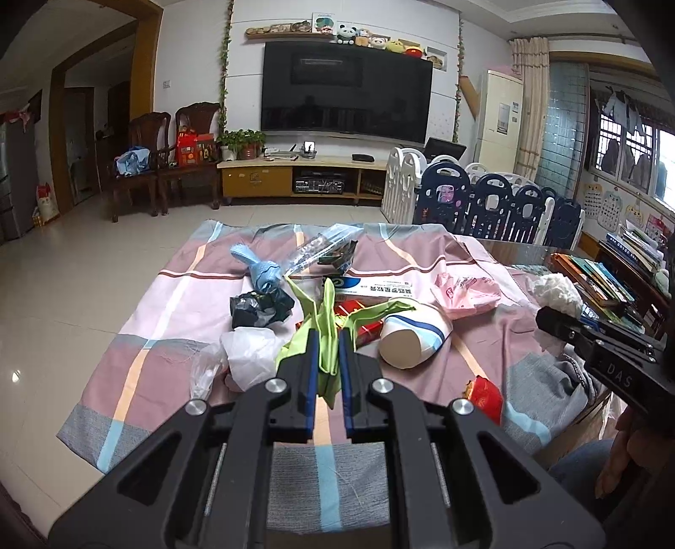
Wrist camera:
<question>Depth of pixel column 254, row 151 from the viewer? Tell me briefly.</question>
<answer>Close to 2.05 m.</answer>
<question>Depth of pixel column 479, row 287 from the viewer? Tell me briefly.</question>
<answer>Close to 0.33 m.</answer>
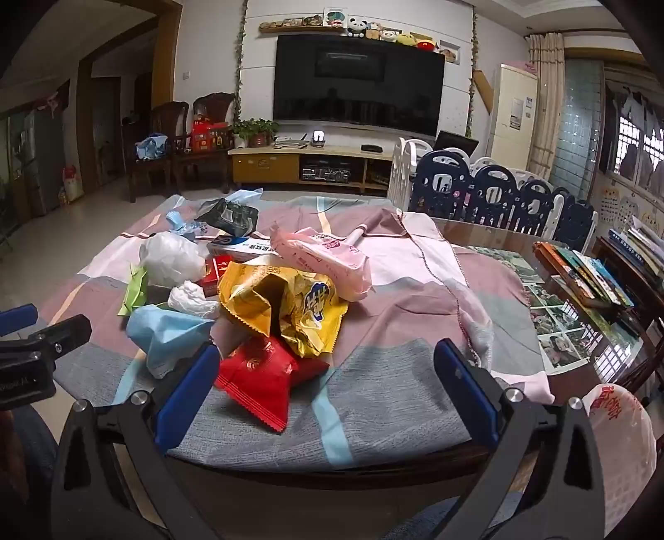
<question>Depth of pixel column 199, row 90 from the viewer? Tell me briefly.</question>
<answer>Close to 2.00 m.</answer>
<question>Depth of pixel column 233, row 129 from the viewer? Tell me briefly.</question>
<answer>Close to 1.99 m.</answer>
